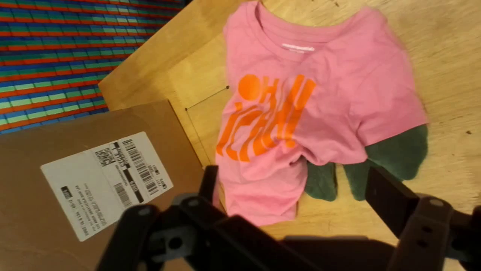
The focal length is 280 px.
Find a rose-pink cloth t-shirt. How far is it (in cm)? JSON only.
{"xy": [324, 100], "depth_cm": 30.7}
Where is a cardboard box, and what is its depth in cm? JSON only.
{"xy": [40, 245], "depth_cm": 29.1}
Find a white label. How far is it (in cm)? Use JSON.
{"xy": [109, 178], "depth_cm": 37.2}
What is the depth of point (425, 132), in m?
0.301
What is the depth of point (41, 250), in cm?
29.0
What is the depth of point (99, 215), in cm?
34.5
